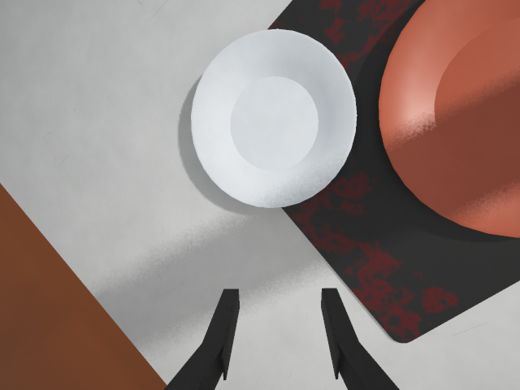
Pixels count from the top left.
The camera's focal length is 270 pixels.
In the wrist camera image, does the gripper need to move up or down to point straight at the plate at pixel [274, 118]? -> up
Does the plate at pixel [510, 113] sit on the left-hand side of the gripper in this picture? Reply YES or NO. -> NO
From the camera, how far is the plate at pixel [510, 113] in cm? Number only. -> 23.3
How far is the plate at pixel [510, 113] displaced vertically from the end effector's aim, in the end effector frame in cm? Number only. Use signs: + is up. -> +7.2
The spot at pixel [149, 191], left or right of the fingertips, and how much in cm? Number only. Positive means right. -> -16.7
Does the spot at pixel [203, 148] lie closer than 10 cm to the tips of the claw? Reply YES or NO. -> NO
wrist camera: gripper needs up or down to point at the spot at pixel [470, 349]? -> down
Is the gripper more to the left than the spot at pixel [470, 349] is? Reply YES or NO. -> YES
